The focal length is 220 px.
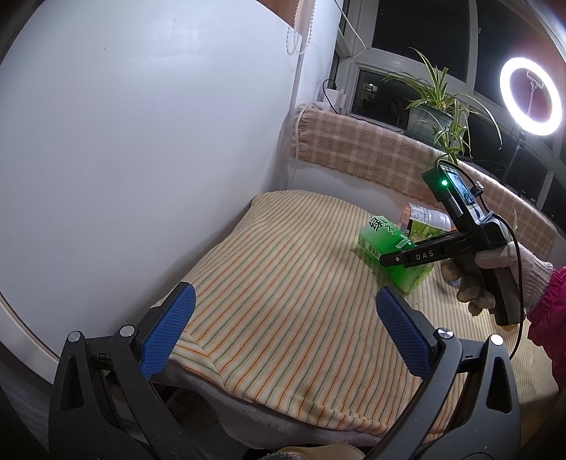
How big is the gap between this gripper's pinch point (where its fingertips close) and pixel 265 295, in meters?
0.12

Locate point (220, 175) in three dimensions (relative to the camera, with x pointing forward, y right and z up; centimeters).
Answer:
(33.7, -10.1, 7.8)

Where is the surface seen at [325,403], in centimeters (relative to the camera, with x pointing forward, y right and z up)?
(13.7, 3.6, -15.3)

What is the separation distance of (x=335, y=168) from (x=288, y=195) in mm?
139

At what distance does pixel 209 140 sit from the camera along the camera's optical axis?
276mm

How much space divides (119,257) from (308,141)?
1.509 ft

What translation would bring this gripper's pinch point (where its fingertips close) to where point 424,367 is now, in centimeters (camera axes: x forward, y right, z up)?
(-7.6, 5.2, -1.8)

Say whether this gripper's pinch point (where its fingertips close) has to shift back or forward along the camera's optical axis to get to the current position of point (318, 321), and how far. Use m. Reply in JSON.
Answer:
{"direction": "forward", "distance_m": 0.085}

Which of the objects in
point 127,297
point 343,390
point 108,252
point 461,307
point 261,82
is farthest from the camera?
point 261,82

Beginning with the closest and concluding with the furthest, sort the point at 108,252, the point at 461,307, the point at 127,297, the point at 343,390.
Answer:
the point at 343,390 < the point at 108,252 < the point at 127,297 < the point at 461,307

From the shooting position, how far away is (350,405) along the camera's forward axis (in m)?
0.14

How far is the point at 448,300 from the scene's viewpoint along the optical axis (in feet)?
0.85

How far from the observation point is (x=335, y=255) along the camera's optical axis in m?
0.32

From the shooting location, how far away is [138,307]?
0.760 ft

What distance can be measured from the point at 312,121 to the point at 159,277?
1.479 feet

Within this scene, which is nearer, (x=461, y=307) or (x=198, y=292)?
(x=198, y=292)

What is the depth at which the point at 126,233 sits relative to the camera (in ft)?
0.64

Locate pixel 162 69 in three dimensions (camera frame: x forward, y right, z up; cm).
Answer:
(15.3, -12.3, 15.7)

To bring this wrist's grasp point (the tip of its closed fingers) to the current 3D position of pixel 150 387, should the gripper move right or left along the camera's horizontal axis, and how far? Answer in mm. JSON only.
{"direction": "left", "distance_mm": 39}

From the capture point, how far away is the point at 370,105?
1.02 metres

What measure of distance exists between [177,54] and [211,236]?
11.45 inches

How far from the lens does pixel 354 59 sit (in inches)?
34.40

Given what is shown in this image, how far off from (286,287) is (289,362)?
0.316ft

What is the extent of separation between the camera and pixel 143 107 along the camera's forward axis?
0.16 metres

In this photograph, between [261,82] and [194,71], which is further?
[261,82]

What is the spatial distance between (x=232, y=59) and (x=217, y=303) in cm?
31.8

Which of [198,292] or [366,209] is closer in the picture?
[198,292]
